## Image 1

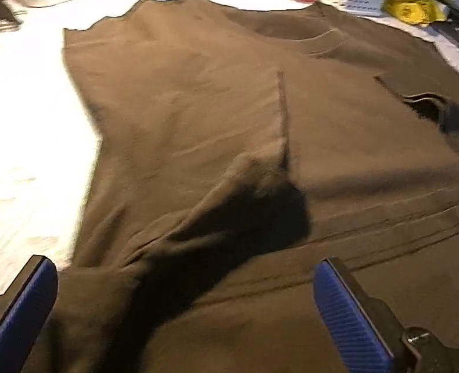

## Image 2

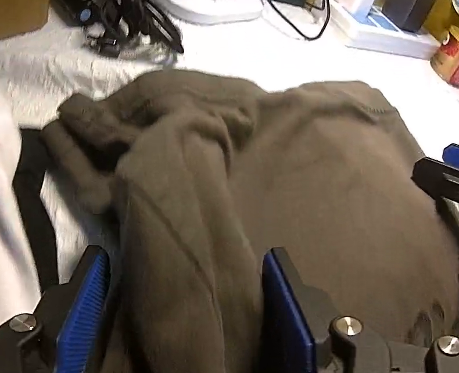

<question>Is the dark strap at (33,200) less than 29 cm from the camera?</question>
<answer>Yes</answer>
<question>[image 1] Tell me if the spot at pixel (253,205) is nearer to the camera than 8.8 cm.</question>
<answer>No</answer>
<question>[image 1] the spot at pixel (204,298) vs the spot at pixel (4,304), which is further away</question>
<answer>spot at pixel (204,298)</answer>
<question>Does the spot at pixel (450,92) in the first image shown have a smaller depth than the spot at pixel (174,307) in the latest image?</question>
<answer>No</answer>
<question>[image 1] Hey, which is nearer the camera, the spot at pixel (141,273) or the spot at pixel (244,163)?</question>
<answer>spot at pixel (141,273)</answer>
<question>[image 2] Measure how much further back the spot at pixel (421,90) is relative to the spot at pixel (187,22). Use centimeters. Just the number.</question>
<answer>7.0</answer>
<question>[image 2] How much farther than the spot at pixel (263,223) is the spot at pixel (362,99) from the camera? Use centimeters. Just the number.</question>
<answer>6.7</answer>
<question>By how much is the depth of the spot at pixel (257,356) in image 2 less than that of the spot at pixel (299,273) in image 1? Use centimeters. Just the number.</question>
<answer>7.1</answer>
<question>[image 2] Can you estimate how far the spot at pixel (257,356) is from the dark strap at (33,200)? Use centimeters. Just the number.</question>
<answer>10.4</answer>
